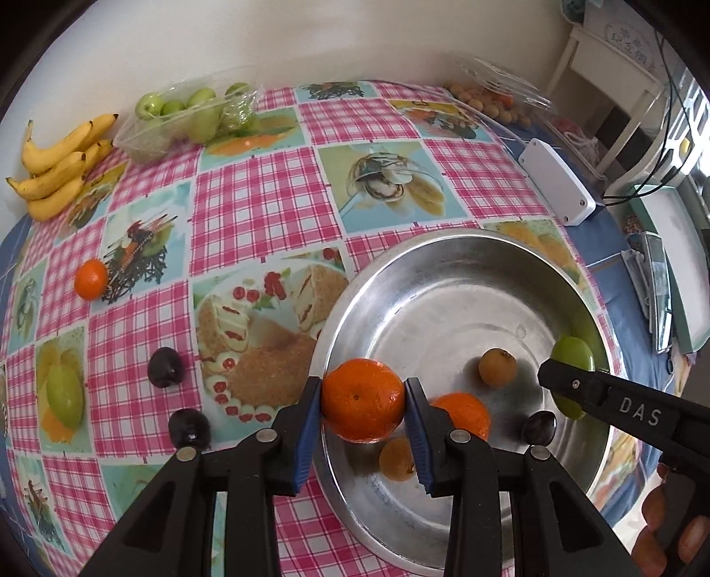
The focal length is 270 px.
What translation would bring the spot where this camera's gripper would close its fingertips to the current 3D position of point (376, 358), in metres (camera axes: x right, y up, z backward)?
(0.011, 0.006, -0.037)

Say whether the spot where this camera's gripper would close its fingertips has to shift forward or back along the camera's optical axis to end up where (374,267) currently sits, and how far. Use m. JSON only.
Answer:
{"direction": "forward", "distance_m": 0.025}

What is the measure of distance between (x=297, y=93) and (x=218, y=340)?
354 millimetres

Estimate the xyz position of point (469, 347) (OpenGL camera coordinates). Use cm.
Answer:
(7.6, -2.4, -17.9)

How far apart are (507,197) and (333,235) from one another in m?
0.196

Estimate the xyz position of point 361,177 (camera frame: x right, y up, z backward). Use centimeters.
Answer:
(0.2, 12.3, -22.6)

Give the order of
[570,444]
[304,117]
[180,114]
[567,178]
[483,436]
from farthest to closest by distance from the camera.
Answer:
1. [304,117]
2. [567,178]
3. [180,114]
4. [570,444]
5. [483,436]

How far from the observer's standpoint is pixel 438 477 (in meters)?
0.063

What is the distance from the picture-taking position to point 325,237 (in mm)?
198

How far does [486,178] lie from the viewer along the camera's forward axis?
249 millimetres

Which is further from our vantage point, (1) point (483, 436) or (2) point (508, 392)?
(2) point (508, 392)

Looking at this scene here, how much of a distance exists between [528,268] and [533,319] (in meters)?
0.042

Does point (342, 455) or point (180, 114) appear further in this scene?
point (180, 114)

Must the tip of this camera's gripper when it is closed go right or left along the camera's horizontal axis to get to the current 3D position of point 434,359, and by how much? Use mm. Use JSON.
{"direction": "right", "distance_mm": 50}

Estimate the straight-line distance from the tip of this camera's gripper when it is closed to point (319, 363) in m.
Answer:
0.022

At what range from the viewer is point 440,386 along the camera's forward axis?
167mm

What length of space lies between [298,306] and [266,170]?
144mm

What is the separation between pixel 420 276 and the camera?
0.179 metres

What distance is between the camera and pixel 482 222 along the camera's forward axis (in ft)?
0.728

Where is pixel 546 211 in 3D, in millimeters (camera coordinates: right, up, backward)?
(216, 116, -246)

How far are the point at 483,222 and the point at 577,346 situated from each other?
0.452 feet

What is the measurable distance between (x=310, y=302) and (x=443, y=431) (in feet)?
0.410

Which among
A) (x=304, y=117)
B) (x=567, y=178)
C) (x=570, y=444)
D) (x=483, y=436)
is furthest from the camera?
(x=304, y=117)

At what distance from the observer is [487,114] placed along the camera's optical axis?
0.311 metres

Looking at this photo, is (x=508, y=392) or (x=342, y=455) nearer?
(x=342, y=455)

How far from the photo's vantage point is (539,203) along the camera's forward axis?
25.0cm

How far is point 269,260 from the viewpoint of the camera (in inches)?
7.36
